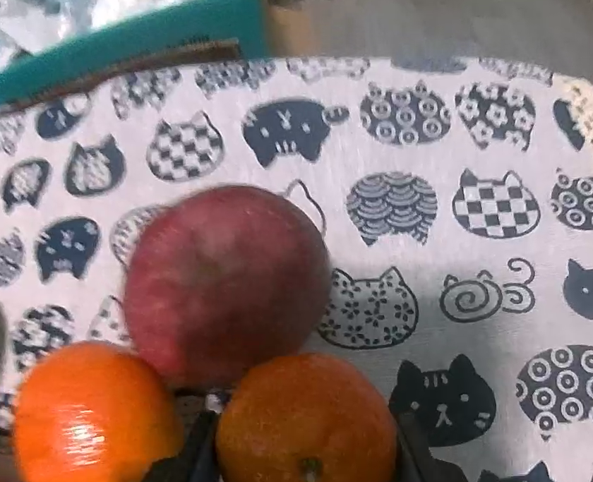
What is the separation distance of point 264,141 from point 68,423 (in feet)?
0.477

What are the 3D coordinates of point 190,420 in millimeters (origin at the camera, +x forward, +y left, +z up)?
(152, 41, -67)

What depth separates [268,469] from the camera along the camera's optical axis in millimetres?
80

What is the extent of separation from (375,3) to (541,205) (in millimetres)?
948

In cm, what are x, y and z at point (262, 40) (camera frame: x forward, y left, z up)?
(38.1, 3.2, 19.1)

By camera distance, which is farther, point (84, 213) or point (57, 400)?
point (84, 213)

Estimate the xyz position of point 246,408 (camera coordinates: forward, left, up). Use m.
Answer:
(0.094, 0.012, -0.038)

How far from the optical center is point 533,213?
0.175 metres

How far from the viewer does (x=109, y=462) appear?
0.108m

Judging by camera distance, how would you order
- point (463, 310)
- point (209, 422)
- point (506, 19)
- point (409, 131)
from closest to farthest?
point (209, 422)
point (463, 310)
point (409, 131)
point (506, 19)

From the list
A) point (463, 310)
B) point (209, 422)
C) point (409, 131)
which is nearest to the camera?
point (209, 422)

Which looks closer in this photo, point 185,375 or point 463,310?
point 185,375

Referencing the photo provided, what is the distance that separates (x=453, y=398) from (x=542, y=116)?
14.4 centimetres

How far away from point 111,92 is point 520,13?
1121 millimetres

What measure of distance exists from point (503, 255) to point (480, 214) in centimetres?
2.2

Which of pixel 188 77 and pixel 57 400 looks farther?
pixel 188 77

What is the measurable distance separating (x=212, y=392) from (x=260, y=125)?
4.81 inches

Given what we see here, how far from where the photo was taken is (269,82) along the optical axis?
8.22 inches

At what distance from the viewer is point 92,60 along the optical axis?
344 mm

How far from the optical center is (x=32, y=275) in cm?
19.8

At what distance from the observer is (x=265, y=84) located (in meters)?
0.209

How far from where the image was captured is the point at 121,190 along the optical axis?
0.209 m

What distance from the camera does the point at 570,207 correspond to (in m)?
0.171
